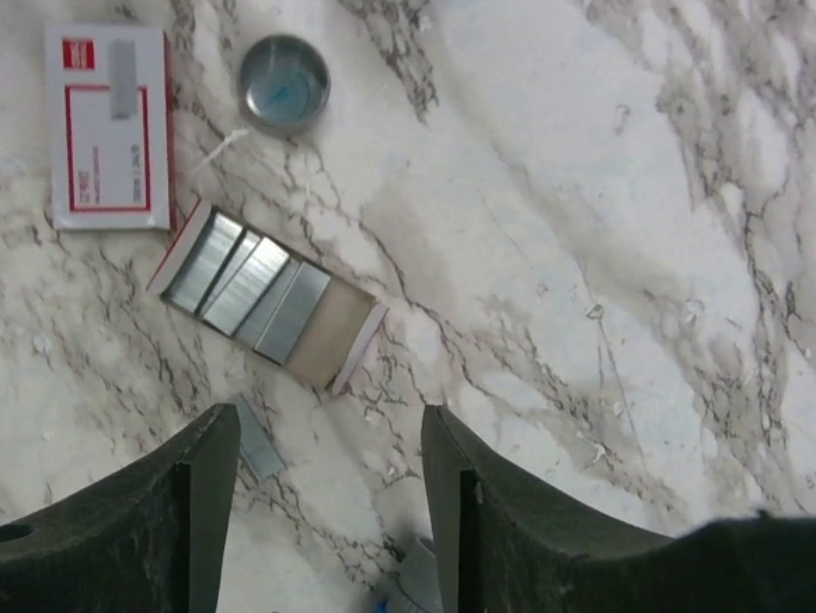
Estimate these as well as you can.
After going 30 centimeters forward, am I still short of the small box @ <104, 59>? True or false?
False
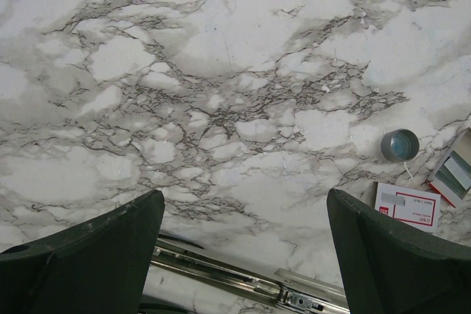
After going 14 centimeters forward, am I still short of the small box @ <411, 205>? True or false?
False
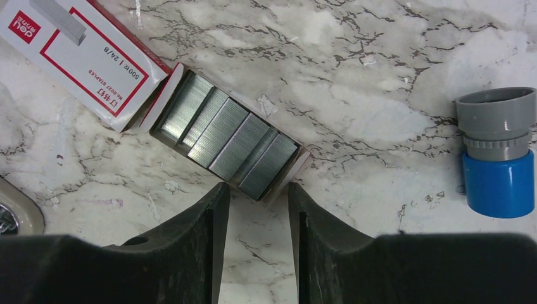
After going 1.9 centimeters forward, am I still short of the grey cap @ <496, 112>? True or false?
False
